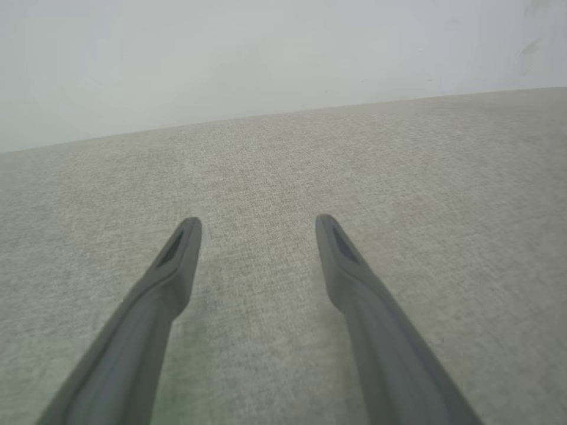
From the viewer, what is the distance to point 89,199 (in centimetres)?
17.2

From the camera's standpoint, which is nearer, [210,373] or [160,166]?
[210,373]

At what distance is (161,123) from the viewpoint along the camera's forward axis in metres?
0.445

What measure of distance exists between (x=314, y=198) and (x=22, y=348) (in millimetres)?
144

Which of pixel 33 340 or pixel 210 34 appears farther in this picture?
pixel 210 34

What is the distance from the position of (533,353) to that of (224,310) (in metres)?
0.110

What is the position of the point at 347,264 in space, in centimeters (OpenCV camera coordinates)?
(1.8, 1.4, 8.0)

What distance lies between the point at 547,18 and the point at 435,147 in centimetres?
61.2

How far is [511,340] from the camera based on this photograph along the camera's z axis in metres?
0.102

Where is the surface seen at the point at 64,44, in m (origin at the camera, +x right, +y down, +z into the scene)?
(-0.291, -0.223, 0.353)

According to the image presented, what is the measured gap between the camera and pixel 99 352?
6.0 centimetres

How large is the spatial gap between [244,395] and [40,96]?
1.615 feet

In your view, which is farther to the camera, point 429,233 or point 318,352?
point 429,233

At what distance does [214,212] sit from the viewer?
15.8 cm

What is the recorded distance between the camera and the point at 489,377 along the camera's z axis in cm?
9.2

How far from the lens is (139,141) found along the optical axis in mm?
259

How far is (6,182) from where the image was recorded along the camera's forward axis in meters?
0.198

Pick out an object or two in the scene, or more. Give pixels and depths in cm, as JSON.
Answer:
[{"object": "pale wall", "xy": [191, 58], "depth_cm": 40.6}]
